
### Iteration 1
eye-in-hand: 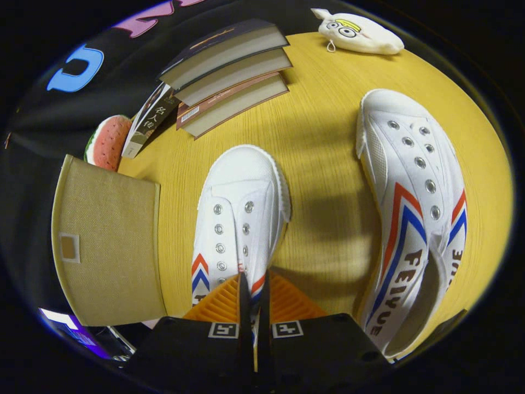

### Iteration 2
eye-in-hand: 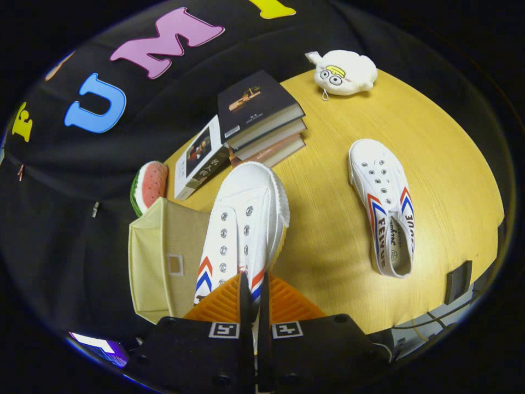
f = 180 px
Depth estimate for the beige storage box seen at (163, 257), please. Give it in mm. It's 232mm away.
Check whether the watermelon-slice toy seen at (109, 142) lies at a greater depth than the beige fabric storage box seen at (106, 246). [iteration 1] yep
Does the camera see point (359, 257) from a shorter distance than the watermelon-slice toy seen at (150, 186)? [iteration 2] yep
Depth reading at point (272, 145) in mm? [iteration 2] About 364mm from the camera.
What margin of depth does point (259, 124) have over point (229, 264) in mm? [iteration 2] Around 159mm, I think.
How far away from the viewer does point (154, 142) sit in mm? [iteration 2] About 714mm from the camera.
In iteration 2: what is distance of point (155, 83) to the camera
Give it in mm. Somewhere near 472mm.
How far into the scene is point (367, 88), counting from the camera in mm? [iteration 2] Maybe 291mm.
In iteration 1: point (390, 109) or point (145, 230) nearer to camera Point (390, 109), by the look of it.
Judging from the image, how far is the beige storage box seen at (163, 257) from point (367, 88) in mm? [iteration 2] It comes to 573mm.
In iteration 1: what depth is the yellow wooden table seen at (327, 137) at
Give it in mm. Estimated at 171mm.
